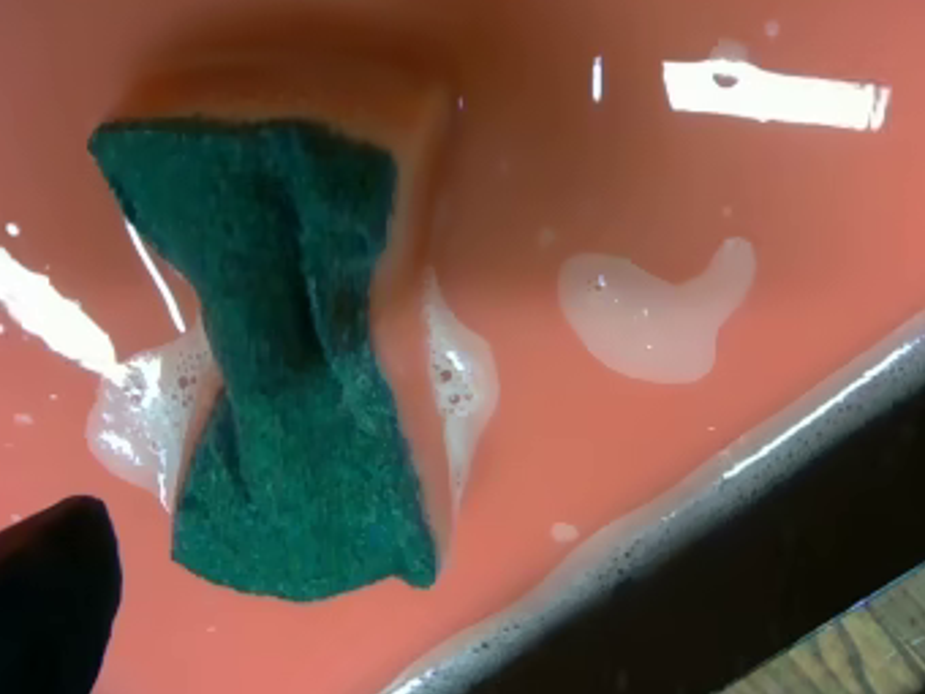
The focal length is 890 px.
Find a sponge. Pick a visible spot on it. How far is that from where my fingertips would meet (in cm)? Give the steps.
Where the fingertips would meet: pixel (538, 548), depth: about 9.5 cm
Sponge: pixel (262, 159), depth: about 12.9 cm
Ahead = object depth - fingertip depth = 12.9 - 9.5 = 3.4 cm
Right of the fingertips: about -4.1 cm
Down from the fingertips: about -4.5 cm
Total distance = sqrt(ahead^2 + right^2 + down^2) = sqrt(3.4^2 + (-4.1)^2 + (-4.5)^2) = 7.0 cm
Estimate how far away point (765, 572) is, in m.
0.171
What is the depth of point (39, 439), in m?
0.170
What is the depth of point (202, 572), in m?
0.159
